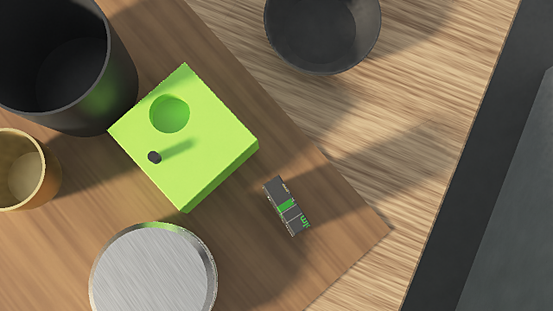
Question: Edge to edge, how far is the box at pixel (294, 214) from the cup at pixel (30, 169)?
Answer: 0.14 m.

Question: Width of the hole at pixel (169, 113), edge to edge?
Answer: 0.03 m.

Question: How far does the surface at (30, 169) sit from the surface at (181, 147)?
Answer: 0.12 m.

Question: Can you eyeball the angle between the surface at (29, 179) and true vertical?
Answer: 90 degrees.

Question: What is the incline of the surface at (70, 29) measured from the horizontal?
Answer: 86 degrees.

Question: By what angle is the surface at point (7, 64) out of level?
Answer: 88 degrees.

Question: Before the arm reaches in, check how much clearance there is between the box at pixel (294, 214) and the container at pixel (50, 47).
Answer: 0.12 m.

